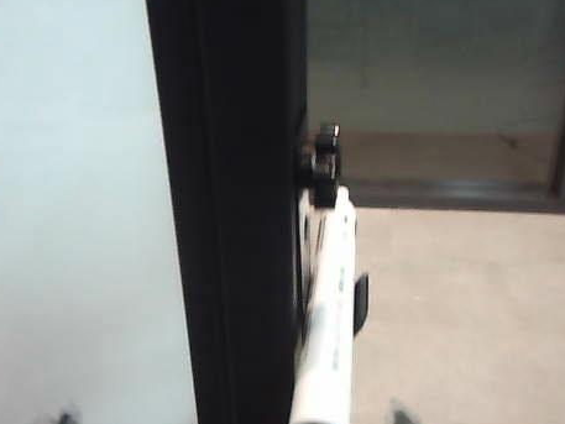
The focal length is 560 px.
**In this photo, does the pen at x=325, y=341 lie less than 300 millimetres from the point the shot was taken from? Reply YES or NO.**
YES

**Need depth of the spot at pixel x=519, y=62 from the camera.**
1773 millimetres

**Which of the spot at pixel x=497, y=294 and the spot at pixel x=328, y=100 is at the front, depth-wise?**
the spot at pixel x=497, y=294

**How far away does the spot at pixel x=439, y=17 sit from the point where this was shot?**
1738 millimetres

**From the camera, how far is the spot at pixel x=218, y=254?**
154 millimetres

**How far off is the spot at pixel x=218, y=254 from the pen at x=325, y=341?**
38 millimetres

